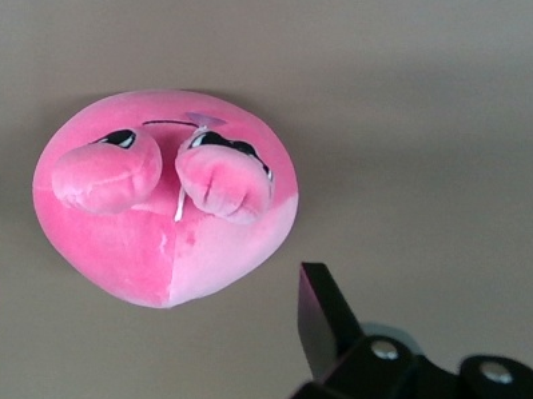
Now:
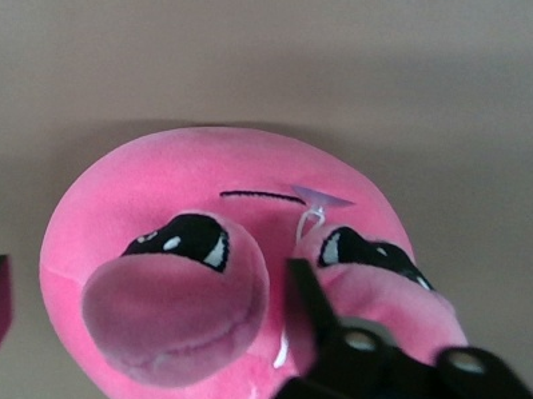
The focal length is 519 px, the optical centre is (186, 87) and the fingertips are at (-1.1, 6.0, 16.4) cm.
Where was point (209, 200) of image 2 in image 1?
[137, 129]
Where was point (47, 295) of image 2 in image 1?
[41, 209]
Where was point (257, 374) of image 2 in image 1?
[165, 227]
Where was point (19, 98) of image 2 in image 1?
[12, 82]
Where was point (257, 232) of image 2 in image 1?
[161, 141]
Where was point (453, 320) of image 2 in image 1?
[261, 175]
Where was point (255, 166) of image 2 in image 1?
[167, 106]
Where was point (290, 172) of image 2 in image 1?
[190, 109]
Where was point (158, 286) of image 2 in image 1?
[89, 153]
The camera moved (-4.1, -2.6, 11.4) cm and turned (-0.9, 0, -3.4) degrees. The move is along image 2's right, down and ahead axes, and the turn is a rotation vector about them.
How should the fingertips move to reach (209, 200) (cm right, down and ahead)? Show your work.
Match in image 1: (137, 129)
Lens distortion: small
With the camera's turn undone = (137, 129) rotated by (0.9, 0, 3.4) degrees = (135, 118)
Parallax in y = 118 - 200 = -82 px
Pixels from centre = 118 - 87 = 31 px
Depth = (focal length · move down - pixels from centre · move ahead) / parallax = (519 · (-2.6) - 31 · 11.4) / (-82) = (-1349.4 - 353.4) / (-82) = -1702.8 / (-82) = 20.8 cm
Right of the camera = (x - centre x) · depth / focal length = (209 - 186) · 20.8 / 519 = 0.9 cm
Down from the camera = (y - centre y) · depth / focal length = (200 - 87) · 20.8 / 519 = 4.5 cm
Offset = (right, down, depth) - fingertips = (0.9, 4.5, 20.8) - (-1.1, 6.0, 16.4) = (2.0, -1.5, 4.4) cm
Between the fingers? no
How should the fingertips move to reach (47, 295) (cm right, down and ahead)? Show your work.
Match in image 1: (41, 209)
Lens distortion: small
With the camera's turn undone = (41, 209) rotated by (0.9, 0, 3.4) degrees = (35, 192)
Parallax in y = 192 - 295 = -103 px
Pixels from centre = 192 - 87 = 105 px
Depth = (focal length · move down - pixels from centre · move ahead) / parallax = (519 · (-2.6) - 105 · 11.4) / (-103) = (-1349.4 - 1197) / (-103) = -2546.4 / (-103) = 24.7 cm
Right of the camera = (x - centre x) · depth / focal length = (47 - 186) · 24.7 / 519 = -6.6 cm
Down from the camera = (y - centre y) · depth / focal length = (295 - 87) · 24.7 / 519 = 9.9 cm
Offset = (right, down, depth) - fingertips = (-6.6, 9.9, 24.7) - (-1.1, 6.0, 16.4) = (-5.5, 3.9, 8.3) cm
Between the fingers? no
